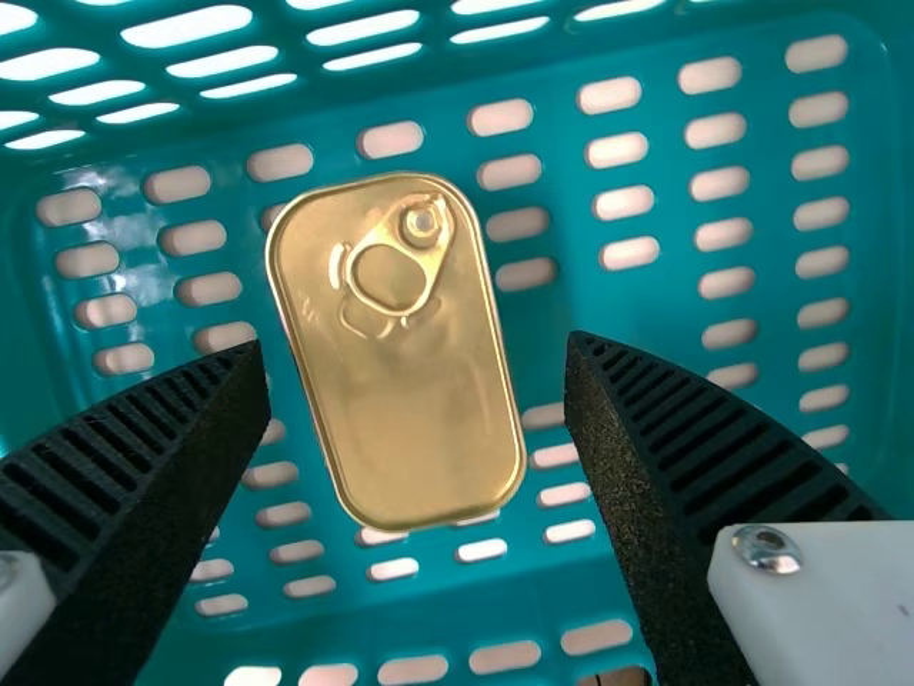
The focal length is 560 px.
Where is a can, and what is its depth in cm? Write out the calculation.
Location: (407, 415)
Opposite edges: (357, 182), (436, 524)
Span in the image = sqrt((436 - 357)**2 + (524 - 182)**2) = 351 px
Real span ~ 10.1 cm
Distance from the camera = focal length * real span / span in the image = 560 * 10.1 / 351 = 16.1 cm
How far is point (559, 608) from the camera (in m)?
0.219
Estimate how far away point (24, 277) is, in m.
0.190
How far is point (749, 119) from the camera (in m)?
0.193
